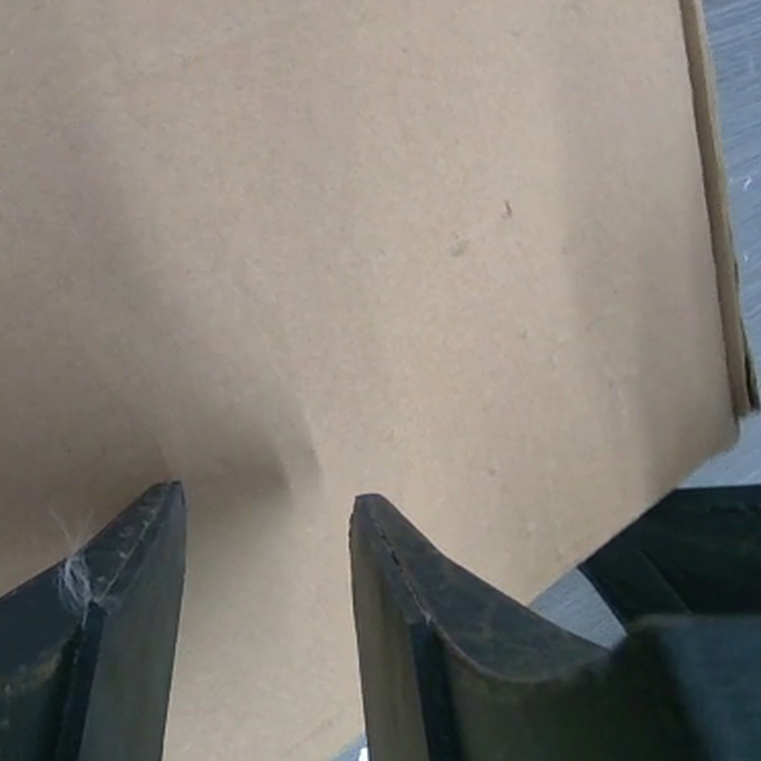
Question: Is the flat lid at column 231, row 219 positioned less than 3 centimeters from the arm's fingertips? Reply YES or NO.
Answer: NO

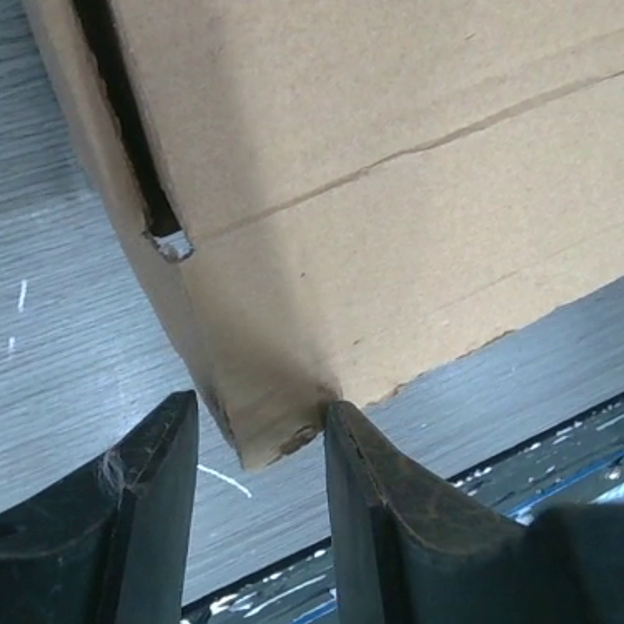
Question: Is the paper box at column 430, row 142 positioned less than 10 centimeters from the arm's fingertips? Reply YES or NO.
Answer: YES

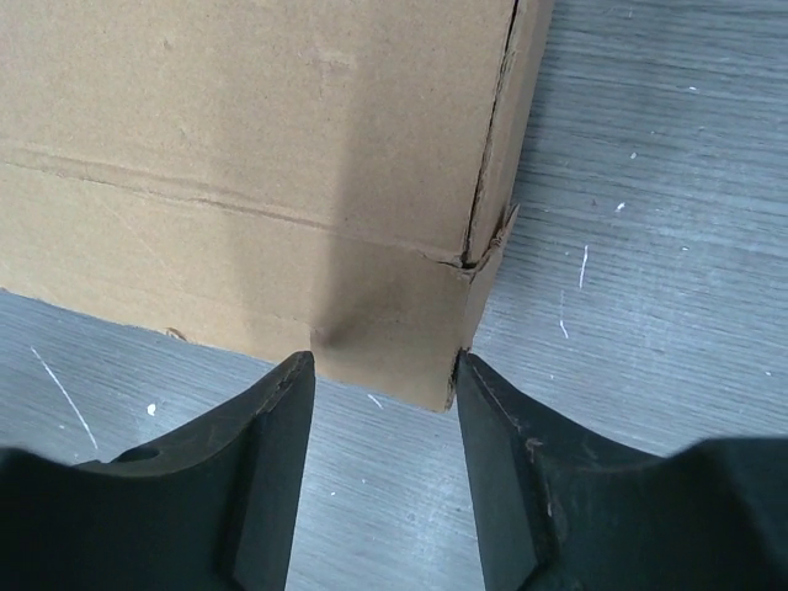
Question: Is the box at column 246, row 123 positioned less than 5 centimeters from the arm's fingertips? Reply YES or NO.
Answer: NO

